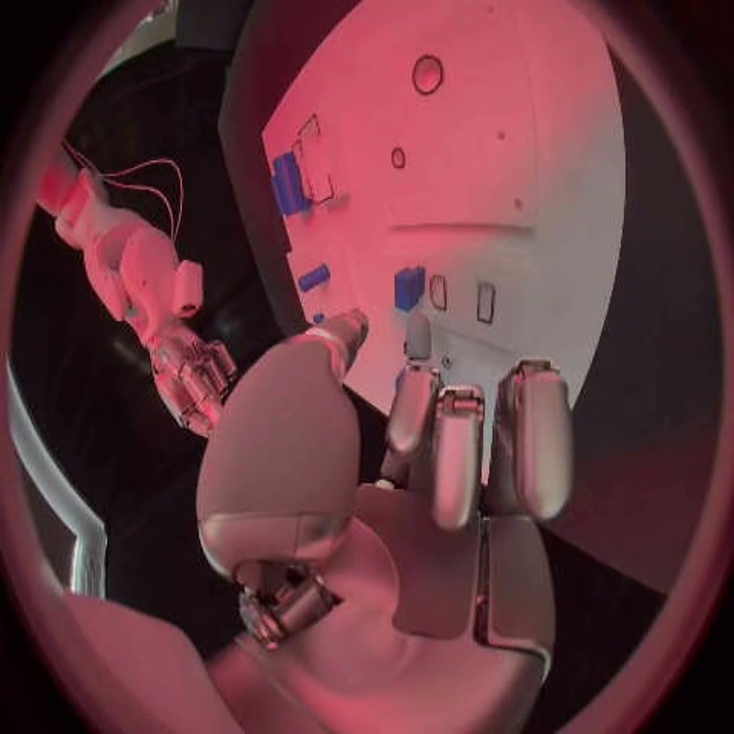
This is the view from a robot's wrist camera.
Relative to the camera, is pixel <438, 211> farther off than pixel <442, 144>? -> yes
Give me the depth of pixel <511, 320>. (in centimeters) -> 11.3cm
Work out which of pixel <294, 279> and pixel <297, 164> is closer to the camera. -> pixel <297, 164>
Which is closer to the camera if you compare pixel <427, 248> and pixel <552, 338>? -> pixel <552, 338>
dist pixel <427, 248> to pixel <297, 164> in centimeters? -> 16.0cm
